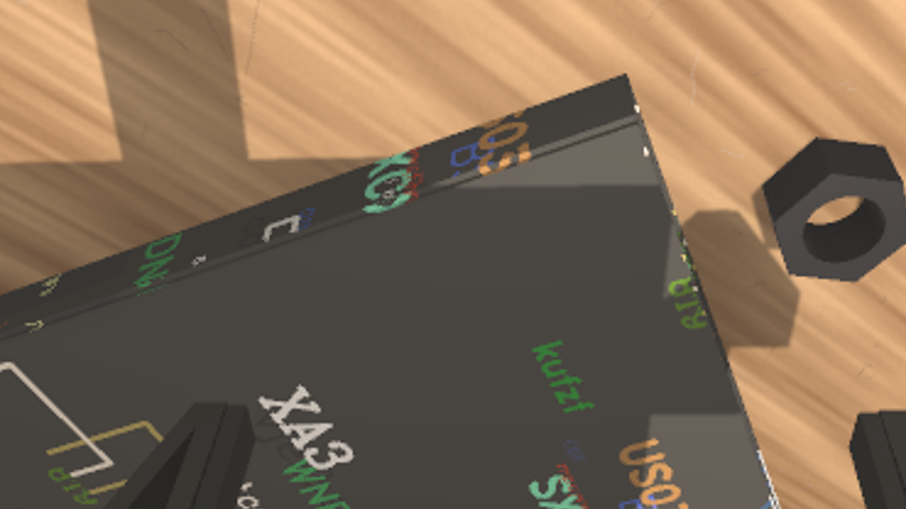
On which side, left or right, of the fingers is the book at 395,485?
left
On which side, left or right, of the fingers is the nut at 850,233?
right
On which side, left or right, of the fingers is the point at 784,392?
right
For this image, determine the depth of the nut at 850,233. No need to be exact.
17cm
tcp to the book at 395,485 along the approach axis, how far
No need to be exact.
4cm
